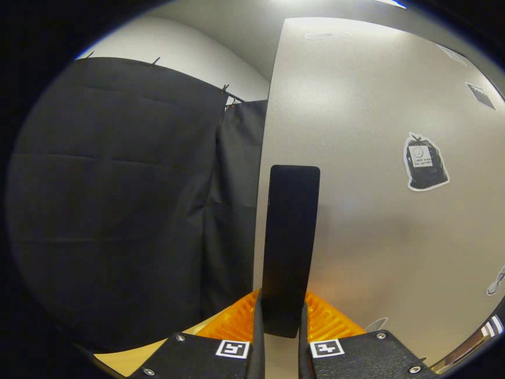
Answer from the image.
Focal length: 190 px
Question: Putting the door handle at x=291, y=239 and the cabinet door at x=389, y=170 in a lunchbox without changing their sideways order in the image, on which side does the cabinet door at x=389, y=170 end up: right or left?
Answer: right

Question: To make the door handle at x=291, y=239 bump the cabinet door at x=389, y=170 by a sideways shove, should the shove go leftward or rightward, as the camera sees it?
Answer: rightward

